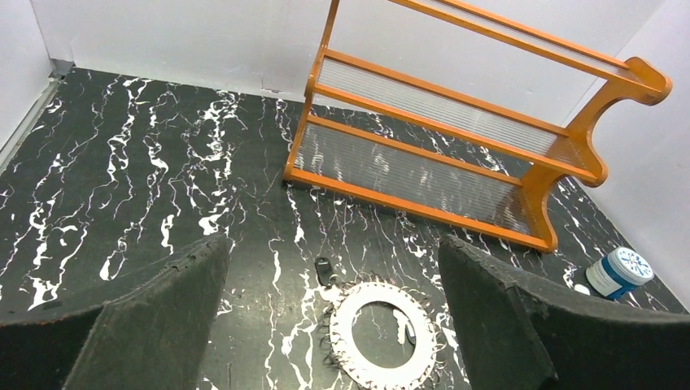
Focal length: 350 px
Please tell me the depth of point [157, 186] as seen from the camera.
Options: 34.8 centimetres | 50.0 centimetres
50.0 centimetres
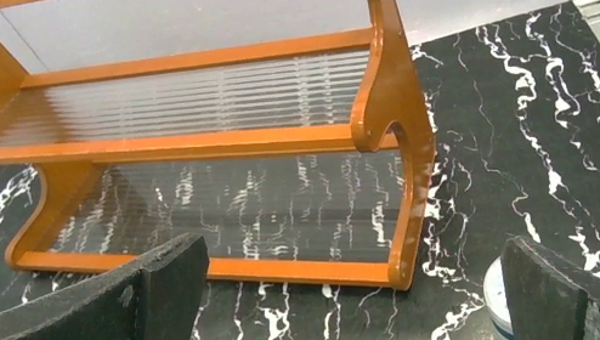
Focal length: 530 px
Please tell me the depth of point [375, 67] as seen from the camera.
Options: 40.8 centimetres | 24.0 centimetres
40.8 centimetres
